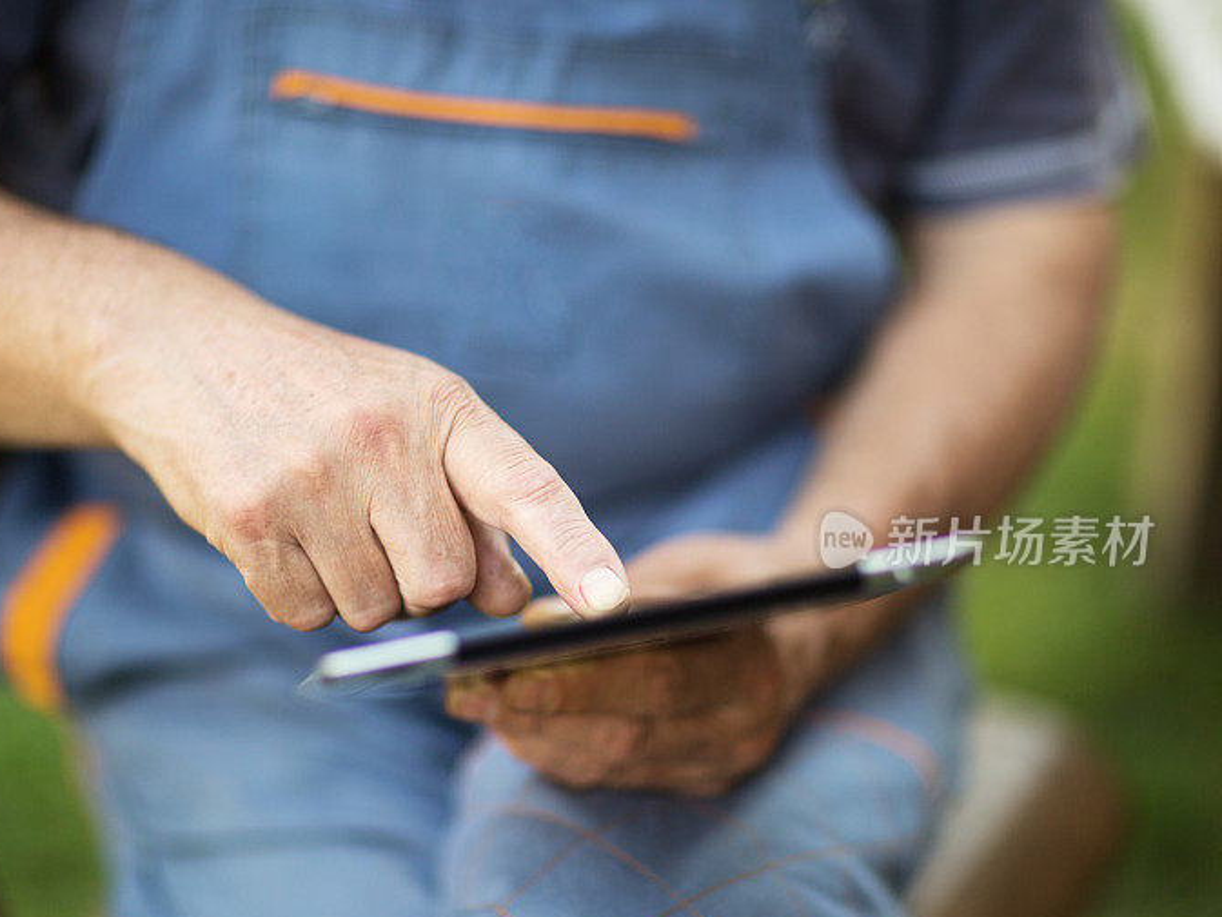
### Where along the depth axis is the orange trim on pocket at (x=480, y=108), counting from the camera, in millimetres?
842 mm.

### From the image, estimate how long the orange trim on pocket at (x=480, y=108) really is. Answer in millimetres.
179 mm.

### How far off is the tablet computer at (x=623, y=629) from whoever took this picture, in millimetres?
633 mm.

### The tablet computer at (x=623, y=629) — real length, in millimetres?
217 mm.

